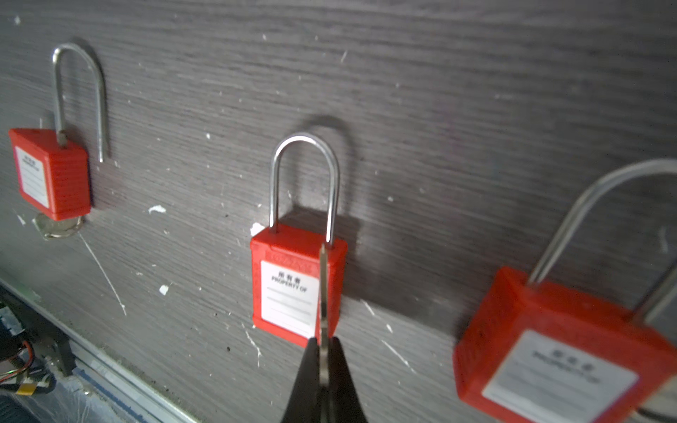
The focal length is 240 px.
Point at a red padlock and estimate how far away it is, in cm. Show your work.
Position in the image: (285, 247)
Endpoints: (286, 339), (313, 135)
Apparent span = sqrt((313 - 286)^2 + (339 - 135)^2) = 206 px
True span: about 8.4 cm
Depth = focal length * true span / apparent span = 240 * 8.4 / 206 = 9.8 cm
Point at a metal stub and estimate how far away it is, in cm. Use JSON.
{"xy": [62, 230], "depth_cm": 19.0}
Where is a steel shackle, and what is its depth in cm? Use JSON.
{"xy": [297, 137], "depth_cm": 8.9}
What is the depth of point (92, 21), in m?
0.122
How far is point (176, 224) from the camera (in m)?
0.145
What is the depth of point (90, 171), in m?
0.162
